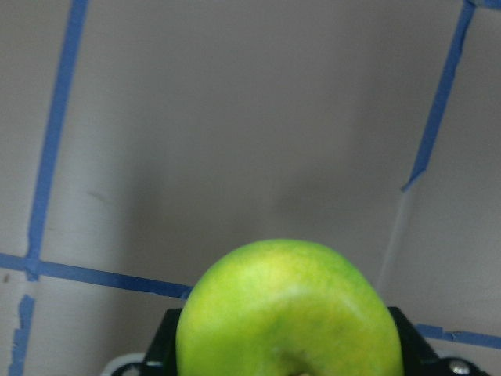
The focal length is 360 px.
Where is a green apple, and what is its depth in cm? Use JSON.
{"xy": [282, 307], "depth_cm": 12.3}
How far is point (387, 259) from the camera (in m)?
0.261
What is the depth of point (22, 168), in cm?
23.4
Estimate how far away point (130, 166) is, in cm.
23.9
